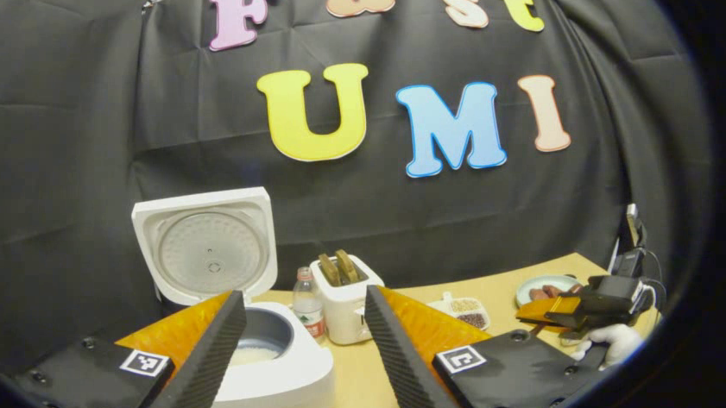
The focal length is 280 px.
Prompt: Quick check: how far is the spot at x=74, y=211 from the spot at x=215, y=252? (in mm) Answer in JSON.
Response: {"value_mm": 555}

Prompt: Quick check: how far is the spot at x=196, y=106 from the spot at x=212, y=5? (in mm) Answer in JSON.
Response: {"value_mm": 521}

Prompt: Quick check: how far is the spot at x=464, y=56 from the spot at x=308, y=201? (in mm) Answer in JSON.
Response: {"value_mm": 785}

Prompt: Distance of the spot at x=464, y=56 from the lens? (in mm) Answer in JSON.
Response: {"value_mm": 790}

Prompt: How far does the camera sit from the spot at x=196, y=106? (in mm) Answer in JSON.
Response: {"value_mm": 772}

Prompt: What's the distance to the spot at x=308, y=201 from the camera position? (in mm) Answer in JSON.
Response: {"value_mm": 870}

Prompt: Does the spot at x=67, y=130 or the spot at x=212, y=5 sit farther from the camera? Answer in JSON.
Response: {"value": "spot at x=212, y=5"}

